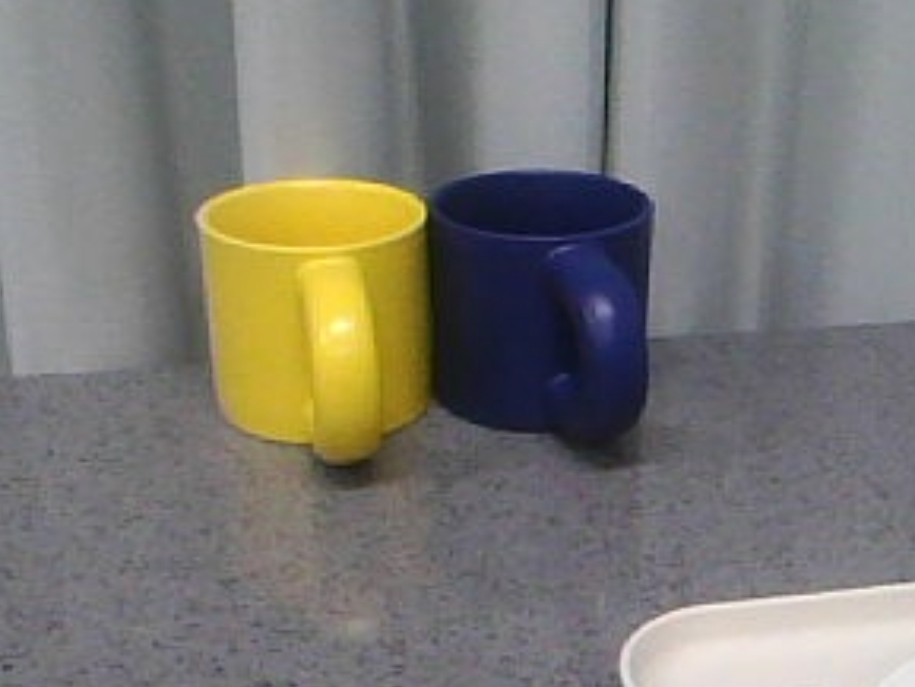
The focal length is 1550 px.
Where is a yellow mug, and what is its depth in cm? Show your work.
Location: (315, 261)
Edge pixels: (210, 325), (428, 317)
Size in pixels = √((428 − 210)² + (325 − 317)²) = 218 px
Actual size ≈ 8.4 cm
Distance = focal length × actual size / size in pixels = 1550 × 8.4 / 218 = 59.7 cm
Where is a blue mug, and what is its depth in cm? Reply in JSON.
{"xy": [539, 251], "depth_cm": 57.1}
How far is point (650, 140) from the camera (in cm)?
64.7
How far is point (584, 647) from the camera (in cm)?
47.8
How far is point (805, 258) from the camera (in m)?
0.703
